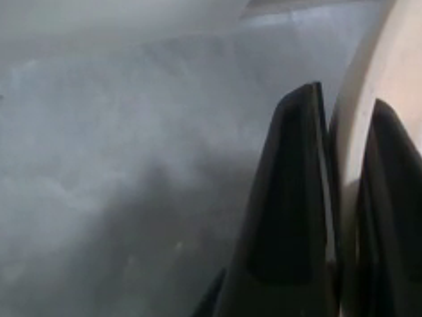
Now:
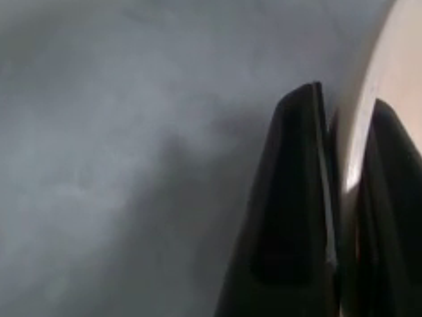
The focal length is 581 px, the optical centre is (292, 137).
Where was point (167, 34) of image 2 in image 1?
[176, 77]
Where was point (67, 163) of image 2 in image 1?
[58, 162]
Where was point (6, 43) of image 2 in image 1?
[63, 45]
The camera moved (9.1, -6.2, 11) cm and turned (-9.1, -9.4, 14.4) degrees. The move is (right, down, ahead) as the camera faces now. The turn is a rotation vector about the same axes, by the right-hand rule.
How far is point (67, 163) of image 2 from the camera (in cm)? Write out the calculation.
Match in image 1: (58, 162)
Lens distortion: small
Corrected for the turn = (58, 162) rotated by (9.1, 9.4, -14.4) degrees = (164, 114)
Shift in x = 164 - 67 = 97 px
Pixels from centre = 164 - 292 = -128 px
Depth = (focal length * move right - pixels from centre * move ahead) / shift = (581 * 9.1 - (-128) * 11) / 97 = (5287.1 - (-1408)) / 97 = 6695.1 / 97 = 69.0 cm
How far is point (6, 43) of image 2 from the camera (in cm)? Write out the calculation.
Match in image 1: (63, 45)
Lens distortion: small
Corrected for the turn = (63, 45) rotated by (9.1, 9.4, -14.4) degrees = (135, 3)
Shift in x = 135 - 6 = 129 px
Pixels from centre = 135 - 292 = -157 px
Depth = (focal length * move right - pixels from centre * move ahead) / shift = (581 * 9.1 - (-157) * 11) / 129 = (5287.1 - (-1727)) / 129 = 7014.1 / 129 = 54.4 cm
